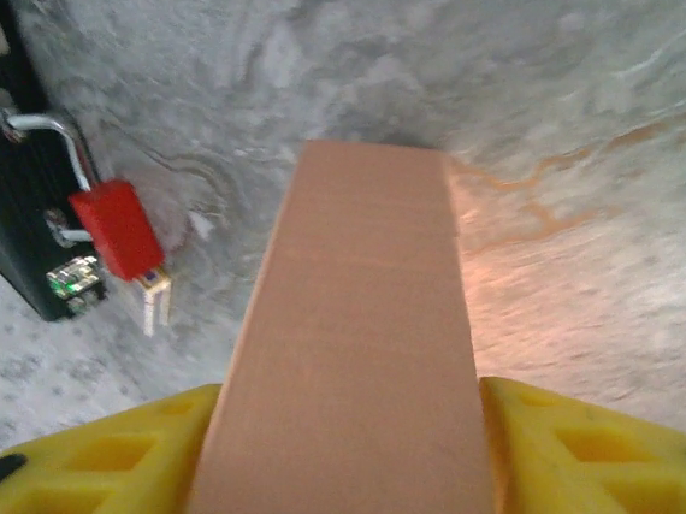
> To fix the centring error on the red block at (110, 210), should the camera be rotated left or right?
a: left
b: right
a
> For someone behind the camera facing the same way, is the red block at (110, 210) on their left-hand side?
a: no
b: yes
b
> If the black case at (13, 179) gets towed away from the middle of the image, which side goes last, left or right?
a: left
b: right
b
